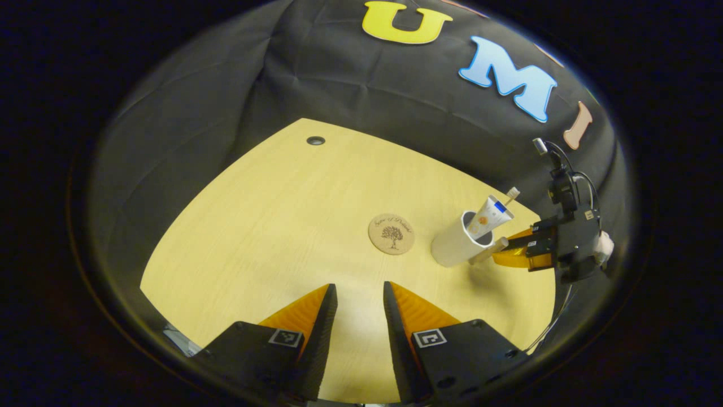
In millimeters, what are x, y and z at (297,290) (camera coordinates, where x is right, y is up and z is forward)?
(-101, -152, 246)

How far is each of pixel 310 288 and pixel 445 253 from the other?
0.260m

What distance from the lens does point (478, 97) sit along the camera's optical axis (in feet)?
1.326

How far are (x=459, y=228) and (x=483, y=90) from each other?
541mm

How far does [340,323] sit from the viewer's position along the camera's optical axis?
23.2 cm

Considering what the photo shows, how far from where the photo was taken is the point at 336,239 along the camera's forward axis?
0.322m

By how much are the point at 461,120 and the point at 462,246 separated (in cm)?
50.9

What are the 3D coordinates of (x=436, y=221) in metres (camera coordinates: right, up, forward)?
(0.187, -0.044, 0.418)

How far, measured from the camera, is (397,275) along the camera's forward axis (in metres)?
0.312

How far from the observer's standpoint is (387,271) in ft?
1.024

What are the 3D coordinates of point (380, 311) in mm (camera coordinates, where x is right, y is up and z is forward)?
(32, -203, 258)

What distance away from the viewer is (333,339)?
208 millimetres

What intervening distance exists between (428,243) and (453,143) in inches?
17.86

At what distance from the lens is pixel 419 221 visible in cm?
40.1

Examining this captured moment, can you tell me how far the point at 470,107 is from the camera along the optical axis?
1.467 feet

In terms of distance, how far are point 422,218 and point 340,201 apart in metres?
0.197

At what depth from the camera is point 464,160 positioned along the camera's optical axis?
1.975 feet
